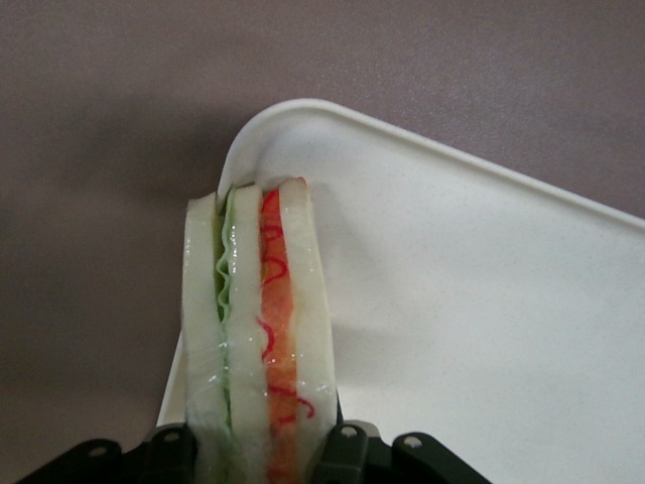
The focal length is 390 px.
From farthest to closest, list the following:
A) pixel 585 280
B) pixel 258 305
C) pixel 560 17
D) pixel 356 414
pixel 356 414 > pixel 585 280 > pixel 560 17 > pixel 258 305

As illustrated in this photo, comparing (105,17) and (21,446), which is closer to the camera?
(105,17)

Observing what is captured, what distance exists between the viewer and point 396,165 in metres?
0.16

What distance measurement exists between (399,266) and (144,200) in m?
0.12

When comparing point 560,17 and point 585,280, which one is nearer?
point 560,17

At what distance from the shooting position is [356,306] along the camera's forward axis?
18.0cm

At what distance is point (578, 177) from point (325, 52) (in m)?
0.12

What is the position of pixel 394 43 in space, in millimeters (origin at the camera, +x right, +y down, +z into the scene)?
(27, -79, 152)

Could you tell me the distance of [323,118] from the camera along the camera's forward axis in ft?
0.52

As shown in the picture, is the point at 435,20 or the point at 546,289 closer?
the point at 435,20

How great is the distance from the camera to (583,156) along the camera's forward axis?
162 mm

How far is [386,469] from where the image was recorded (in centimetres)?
10.4

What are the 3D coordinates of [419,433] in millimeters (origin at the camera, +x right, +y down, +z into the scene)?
(28, 55, 115)

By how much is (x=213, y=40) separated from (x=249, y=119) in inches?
1.27

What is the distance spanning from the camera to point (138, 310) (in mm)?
185

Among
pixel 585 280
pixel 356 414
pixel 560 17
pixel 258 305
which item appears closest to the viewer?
pixel 258 305

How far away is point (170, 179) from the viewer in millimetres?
168

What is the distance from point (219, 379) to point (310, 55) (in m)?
0.12

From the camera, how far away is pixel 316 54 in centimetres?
15.3

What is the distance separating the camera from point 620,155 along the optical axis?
0.16 m

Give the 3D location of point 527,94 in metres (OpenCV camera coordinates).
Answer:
(0.081, -0.061, 0.156)

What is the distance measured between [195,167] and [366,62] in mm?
83

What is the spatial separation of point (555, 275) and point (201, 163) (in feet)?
0.54
